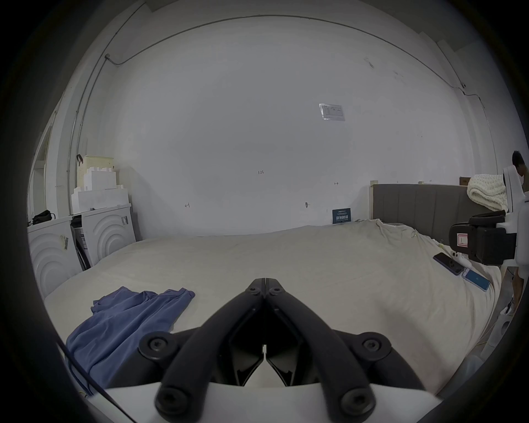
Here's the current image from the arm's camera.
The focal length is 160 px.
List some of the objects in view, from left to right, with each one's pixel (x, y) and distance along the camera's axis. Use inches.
white paper notice: [330, 112]; 42.9 in
dark blue sign: [340, 216]; 47.8 in

